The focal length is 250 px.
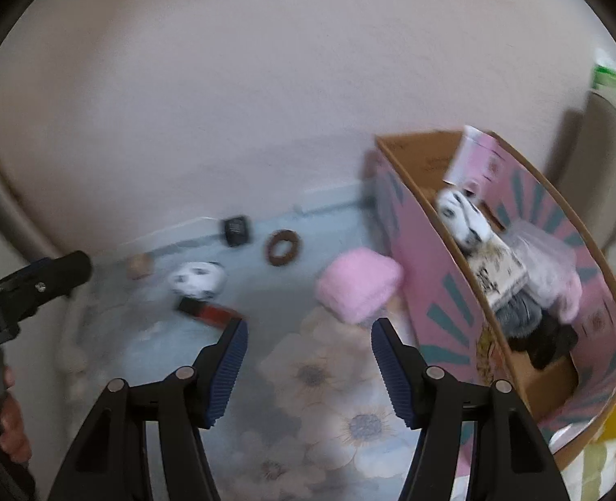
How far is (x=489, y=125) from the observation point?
230 millimetres

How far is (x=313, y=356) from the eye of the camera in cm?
20.4

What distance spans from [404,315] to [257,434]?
6.61 inches

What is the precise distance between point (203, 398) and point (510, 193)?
328 mm

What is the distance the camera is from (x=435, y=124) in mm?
232

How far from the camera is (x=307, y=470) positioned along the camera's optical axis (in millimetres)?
141

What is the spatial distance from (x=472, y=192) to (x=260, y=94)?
0.928 feet

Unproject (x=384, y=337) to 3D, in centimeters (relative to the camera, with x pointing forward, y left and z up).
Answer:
(9.4, -3.1, -3.5)

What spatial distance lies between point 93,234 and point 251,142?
273 mm

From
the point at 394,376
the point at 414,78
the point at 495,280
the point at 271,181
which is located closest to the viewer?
the point at 394,376

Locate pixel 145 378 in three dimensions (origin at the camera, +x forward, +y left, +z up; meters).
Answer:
(0.208, 0.181, -0.140)

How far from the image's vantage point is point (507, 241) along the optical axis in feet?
0.56

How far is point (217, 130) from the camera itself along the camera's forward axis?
0.699 ft

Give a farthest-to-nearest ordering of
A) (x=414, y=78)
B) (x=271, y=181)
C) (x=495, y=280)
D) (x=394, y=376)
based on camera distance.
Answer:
(x=271, y=181), (x=414, y=78), (x=495, y=280), (x=394, y=376)

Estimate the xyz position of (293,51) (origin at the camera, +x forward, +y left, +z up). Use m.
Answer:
(0.166, 0.013, 0.172)

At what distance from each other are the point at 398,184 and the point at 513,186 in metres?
0.16

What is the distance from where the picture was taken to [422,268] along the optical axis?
7.22 inches

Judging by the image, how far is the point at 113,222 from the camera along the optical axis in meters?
0.26

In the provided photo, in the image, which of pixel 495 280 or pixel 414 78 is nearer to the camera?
pixel 495 280

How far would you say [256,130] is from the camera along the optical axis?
0.22 meters

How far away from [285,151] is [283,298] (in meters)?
0.15

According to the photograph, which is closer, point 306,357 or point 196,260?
point 306,357

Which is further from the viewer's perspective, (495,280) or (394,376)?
(495,280)
